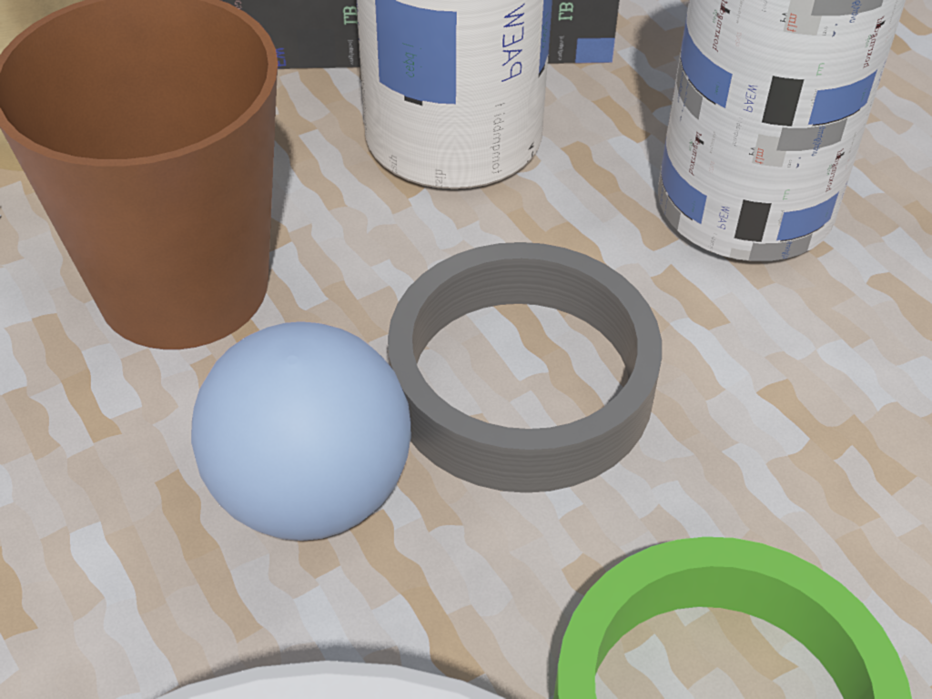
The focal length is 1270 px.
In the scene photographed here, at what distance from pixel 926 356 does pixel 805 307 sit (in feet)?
0.151

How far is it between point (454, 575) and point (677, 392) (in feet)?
0.351

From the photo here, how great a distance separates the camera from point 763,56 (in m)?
0.412

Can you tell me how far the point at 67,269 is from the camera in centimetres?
48.0

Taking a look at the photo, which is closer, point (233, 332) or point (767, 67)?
point (767, 67)

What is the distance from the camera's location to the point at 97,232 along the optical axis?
40.0cm

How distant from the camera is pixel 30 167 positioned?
0.387 meters

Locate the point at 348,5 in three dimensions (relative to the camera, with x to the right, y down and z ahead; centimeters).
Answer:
(-5.0, -14.5, 53.7)

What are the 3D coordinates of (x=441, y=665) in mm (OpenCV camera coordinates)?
(-7, 94, 375)

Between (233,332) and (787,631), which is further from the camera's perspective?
(233,332)

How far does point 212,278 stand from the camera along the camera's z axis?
427 millimetres

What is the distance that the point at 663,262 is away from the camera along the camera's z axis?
0.486 metres

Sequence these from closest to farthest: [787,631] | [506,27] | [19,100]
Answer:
1. [787,631]
2. [19,100]
3. [506,27]

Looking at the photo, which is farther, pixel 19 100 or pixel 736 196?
pixel 736 196

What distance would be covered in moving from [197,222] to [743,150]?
0.616ft

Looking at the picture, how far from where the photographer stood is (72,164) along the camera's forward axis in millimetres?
372

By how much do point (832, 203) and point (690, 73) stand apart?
7.6cm

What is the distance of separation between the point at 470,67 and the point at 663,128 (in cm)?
11.2

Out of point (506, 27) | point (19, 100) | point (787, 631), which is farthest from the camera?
point (506, 27)

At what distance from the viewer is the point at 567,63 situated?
566 millimetres

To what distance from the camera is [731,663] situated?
37.7 centimetres

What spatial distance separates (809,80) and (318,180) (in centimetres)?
19.9

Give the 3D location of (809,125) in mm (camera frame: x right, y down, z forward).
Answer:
(116, -76, 429)
